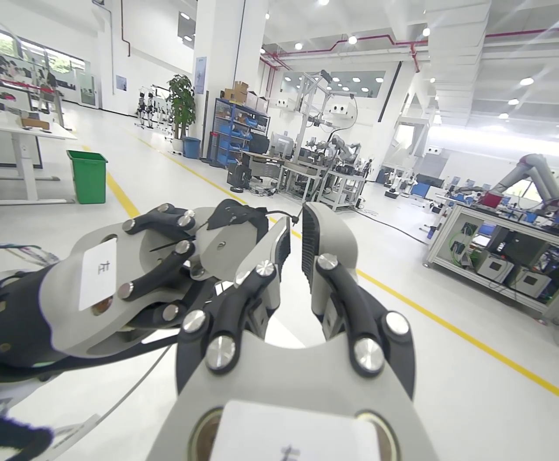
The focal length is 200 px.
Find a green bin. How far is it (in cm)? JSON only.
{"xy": [88, 177], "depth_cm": 183.3}
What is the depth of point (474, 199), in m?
2.761
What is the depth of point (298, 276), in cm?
183.8
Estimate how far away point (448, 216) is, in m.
2.485
